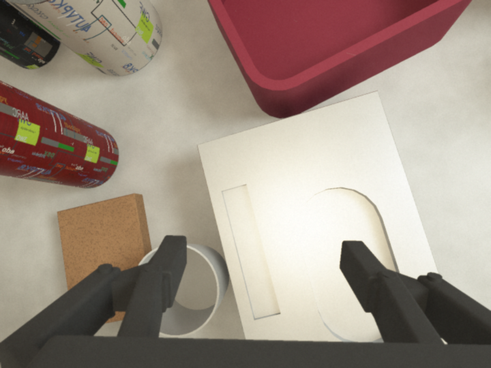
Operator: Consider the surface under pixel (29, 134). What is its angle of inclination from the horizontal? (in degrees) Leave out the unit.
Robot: 90
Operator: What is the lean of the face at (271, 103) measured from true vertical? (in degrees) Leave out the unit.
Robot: 0
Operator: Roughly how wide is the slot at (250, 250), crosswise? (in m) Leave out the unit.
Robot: 0.02
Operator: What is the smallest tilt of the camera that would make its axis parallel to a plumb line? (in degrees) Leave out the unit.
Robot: 11
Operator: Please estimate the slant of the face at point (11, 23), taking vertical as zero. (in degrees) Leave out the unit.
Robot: 0
